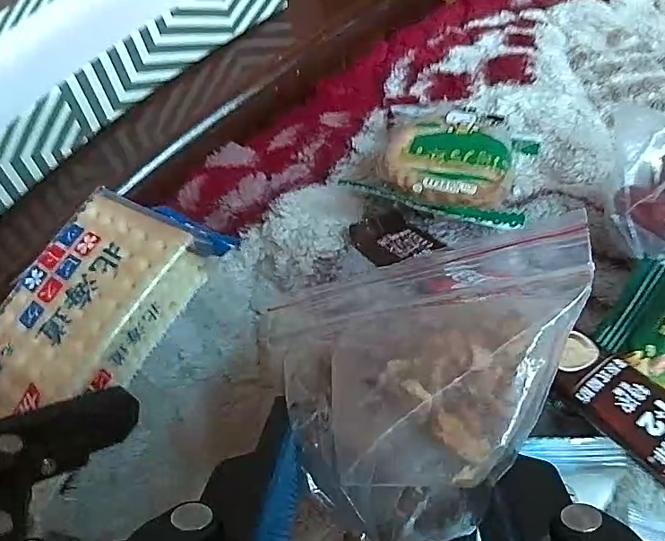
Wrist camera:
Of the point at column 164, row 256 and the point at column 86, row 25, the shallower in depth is the point at column 164, row 256.
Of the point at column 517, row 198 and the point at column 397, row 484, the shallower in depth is the point at column 397, row 484.
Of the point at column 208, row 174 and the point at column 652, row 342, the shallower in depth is the point at column 652, row 342.
